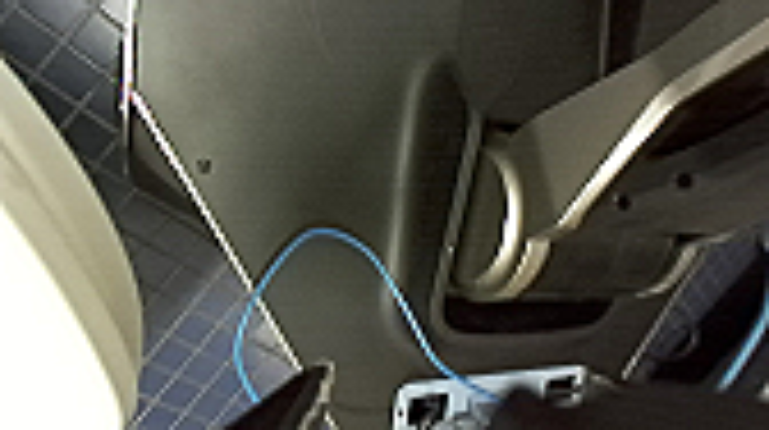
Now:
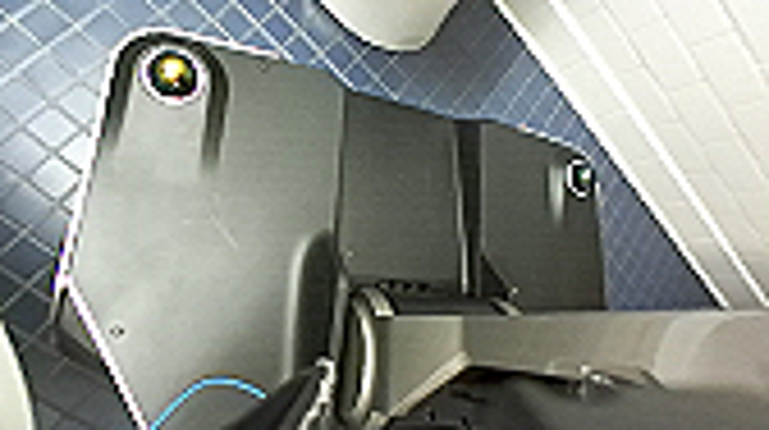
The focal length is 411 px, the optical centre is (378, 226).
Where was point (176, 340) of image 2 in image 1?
[270, 180]
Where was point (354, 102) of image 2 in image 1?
out of view
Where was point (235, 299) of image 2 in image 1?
[336, 134]
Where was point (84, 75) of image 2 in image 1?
out of view
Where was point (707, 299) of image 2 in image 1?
out of view
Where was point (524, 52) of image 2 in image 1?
out of view
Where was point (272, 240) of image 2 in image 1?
[380, 57]
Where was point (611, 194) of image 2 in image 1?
hidden
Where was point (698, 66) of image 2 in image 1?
out of view
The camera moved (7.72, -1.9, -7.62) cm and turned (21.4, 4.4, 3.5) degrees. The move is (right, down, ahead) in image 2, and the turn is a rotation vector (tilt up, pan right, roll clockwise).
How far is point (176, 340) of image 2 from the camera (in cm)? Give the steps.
Match in image 1: (270, 180)
Lens distortion: small
With the camera's turn undone = (270, 180) rotated by (-21.4, -4.4, -3.5) degrees = (233, 345)
Shift in x = 233 − 176 = 57 px
Pixels from centre = 233 − 378 = -145 px
Depth = (focal length × move right − pixels from centre × move ahead) / shift = (411 × 7.72 − (-145) × (-7.62)) / 57 = (3172.92 − 1104.9) / 57 = 2068.02 / 57 = 36.3 cm
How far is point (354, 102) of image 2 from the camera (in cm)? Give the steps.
Match in image 1: out of view, so can't triangulate
Depth ≈ 52.8 cm
